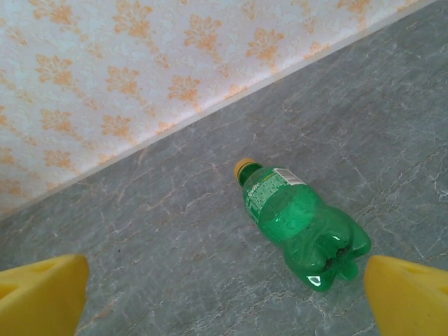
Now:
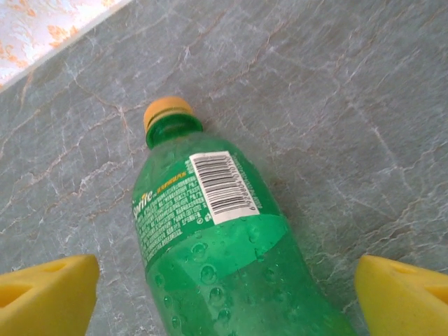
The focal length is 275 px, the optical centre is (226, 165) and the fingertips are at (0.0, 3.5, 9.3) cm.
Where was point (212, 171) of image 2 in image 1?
[284, 172]
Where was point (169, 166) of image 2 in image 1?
[264, 173]
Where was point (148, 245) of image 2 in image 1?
[261, 200]
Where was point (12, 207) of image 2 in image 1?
[132, 225]
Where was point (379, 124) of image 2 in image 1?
[356, 165]
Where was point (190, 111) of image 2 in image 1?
[259, 163]
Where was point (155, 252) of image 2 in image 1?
[267, 199]
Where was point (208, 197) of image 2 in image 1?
[286, 178]
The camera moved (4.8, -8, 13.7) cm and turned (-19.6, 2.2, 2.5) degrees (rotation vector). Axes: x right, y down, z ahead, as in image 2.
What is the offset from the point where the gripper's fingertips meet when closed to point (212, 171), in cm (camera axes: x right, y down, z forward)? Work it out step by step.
Same point in image 1: (284, 172)
Lens distortion: small
With the camera's turn undone = (284, 172) rotated by (19.6, -2.2, -2.5) degrees = (274, 73)
Disparity in y = 73 - 171 = -98 px
Pixels from centre = 73 - 165 = -92 px
Depth = (focal length * move down - pixels from centre * move ahead) / disparity = (275 * (-8) - (-92) * 13.7) / (-98) = (-2200 - (-1260.4)) / (-98) = -939.6 / (-98) = 9.6 cm
Right of the camera = (x - centre x) * depth / focal length = (212 - 226) * 9.6 / 275 = -0.5 cm
Down from the camera = (y - centre y) * depth / focal length = (171 - 165) * 9.6 / 275 = 0.2 cm
Offset = (right, down, depth) - fingertips = (-0.5, 0.2, 9.6) - (0.0, 3.5, 9.3) = (-0.5, -3.3, 0.3) cm
Between the fingers? no
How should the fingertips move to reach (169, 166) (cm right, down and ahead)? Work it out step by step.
Same point in image 1: (264, 173)
Lens distortion: small
With the camera's turn undone = (264, 173) rotated by (19.6, -2.2, -2.5) degrees = (253, 75)
Disparity in y = 75 - 166 = -91 px
Pixels from centre = 75 - 165 = -90 px
Depth = (focal length * move down - pixels from centre * move ahead) / disparity = (275 * (-8) - (-90) * 13.7) / (-91) = (-2200 - (-1233)) / (-91) = -967 / (-91) = 10.6 cm
Right of the camera = (x - centre x) * depth / focal length = (169 - 226) * 10.6 / 275 = -2.2 cm
Down from the camera = (y - centre y) * depth / focal length = (166 - 165) * 10.6 / 275 = 0.0 cm
Offset = (right, down, depth) - fingertips = (-2.2, 0.0, 10.6) - (0.0, 3.5, 9.3) = (-2.2, -3.5, 1.3) cm
Between the fingers? no
